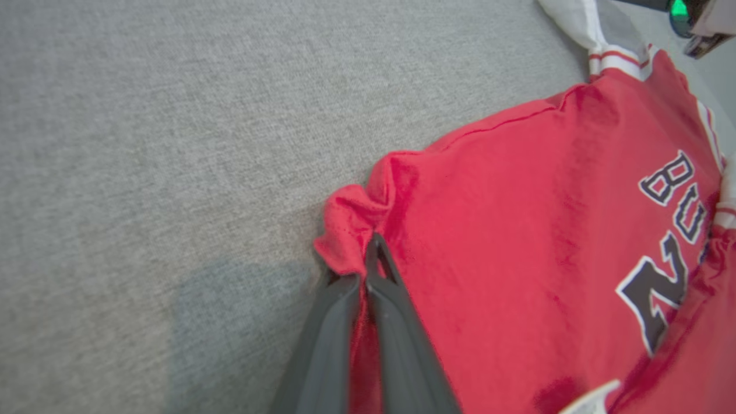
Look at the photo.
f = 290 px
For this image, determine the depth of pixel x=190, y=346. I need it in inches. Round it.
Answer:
Roughly 3in
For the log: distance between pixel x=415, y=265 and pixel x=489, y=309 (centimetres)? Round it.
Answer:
Roughly 3cm
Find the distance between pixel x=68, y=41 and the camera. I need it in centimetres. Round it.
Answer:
Roughly 8cm
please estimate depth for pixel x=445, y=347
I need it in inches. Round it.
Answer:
Roughly 4in
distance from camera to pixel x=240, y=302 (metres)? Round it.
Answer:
Roughly 0.08m
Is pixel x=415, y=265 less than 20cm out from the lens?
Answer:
Yes
